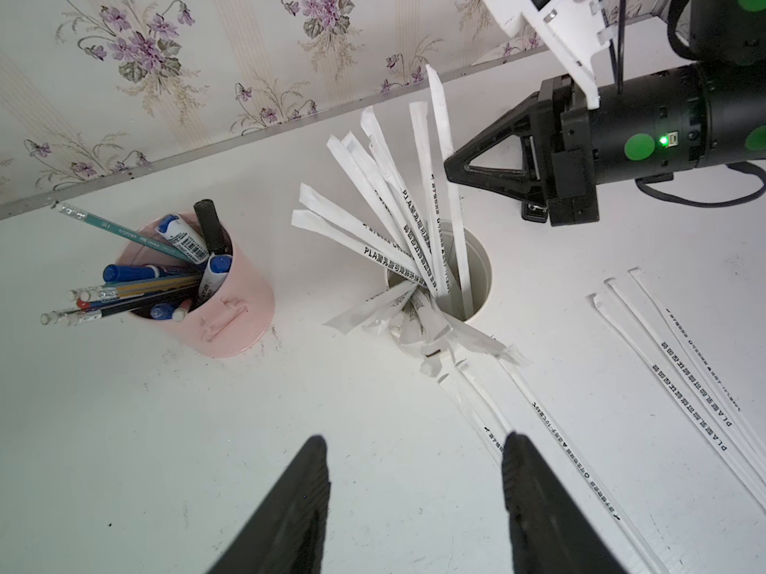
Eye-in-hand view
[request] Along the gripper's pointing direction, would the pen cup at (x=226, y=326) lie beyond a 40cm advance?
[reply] No
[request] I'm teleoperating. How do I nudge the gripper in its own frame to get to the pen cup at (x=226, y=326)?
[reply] 173mm left, then 121mm down, then 199mm forward
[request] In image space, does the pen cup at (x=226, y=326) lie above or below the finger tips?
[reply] Above
